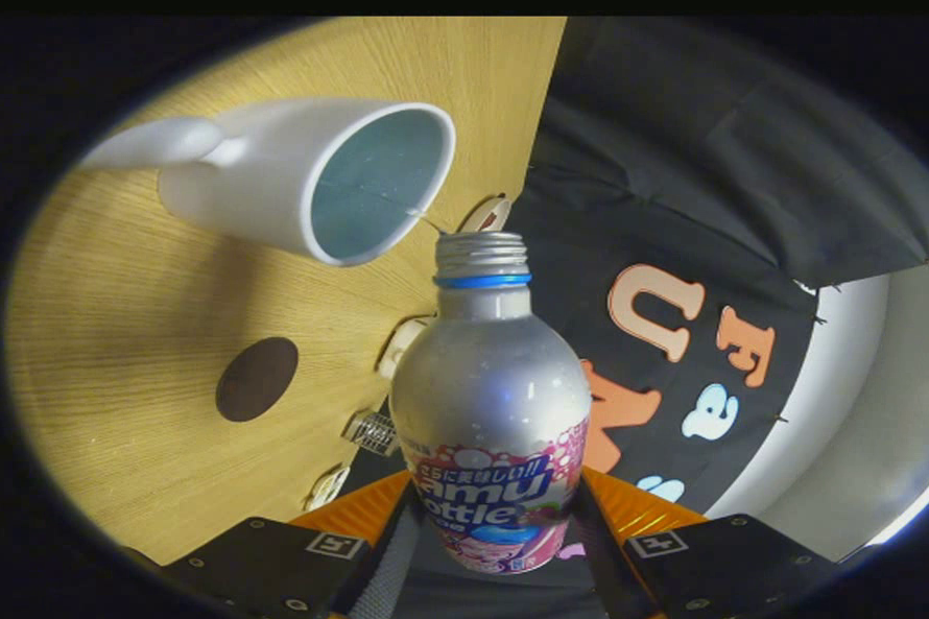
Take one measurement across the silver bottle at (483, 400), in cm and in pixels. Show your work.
Actual span ≈ 6.0 cm
Opposite edges: (391, 386), (588, 416)
Span in pixels = √((588 − 391)² + (416 − 386)²) = 199 px
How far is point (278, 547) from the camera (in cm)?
6.4
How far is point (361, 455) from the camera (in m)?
0.839
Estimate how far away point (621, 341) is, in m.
0.826
